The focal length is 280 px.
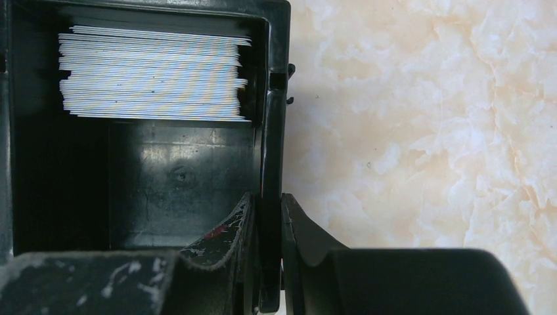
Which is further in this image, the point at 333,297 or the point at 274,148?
the point at 274,148

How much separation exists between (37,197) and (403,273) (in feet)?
0.506

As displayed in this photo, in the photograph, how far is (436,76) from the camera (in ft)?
0.696

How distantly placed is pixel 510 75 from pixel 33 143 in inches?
12.17

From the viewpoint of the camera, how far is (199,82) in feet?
0.453

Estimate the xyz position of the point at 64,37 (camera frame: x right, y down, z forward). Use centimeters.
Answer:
(-9.9, -5.6, 12.9)

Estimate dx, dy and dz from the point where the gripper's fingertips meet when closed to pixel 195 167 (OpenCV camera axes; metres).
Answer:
(-0.048, -0.016, 0.029)

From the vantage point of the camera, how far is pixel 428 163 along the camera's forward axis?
21.7 cm

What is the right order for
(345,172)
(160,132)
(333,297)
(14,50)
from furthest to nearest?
(345,172), (160,132), (14,50), (333,297)

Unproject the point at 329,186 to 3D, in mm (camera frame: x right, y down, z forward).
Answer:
(37, 20, 210)

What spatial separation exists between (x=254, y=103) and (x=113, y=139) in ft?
0.302

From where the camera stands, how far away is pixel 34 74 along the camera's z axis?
4.77 inches

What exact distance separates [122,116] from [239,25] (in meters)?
0.070

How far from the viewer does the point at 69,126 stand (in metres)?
0.140

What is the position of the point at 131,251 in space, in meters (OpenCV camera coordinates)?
(-0.091, 0.057, 0.174)

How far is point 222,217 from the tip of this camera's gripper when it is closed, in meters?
0.050

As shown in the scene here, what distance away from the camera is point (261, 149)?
124 mm

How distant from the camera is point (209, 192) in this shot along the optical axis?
0.180 meters

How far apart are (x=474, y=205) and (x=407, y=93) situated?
0.107 metres

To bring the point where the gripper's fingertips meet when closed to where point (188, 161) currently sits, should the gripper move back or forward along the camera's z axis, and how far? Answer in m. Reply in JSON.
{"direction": "forward", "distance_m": 0.028}

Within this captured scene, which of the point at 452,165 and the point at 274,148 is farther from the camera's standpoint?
the point at 452,165

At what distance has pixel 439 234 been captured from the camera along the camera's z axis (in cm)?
22.4

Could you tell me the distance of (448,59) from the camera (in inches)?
8.35

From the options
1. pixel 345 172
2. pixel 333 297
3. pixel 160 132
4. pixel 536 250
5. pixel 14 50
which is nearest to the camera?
pixel 333 297

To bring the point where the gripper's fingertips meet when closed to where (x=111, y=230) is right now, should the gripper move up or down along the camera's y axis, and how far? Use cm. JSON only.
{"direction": "down", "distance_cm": 2.3}

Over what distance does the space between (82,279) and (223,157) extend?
0.492ft

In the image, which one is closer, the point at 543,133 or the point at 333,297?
the point at 333,297
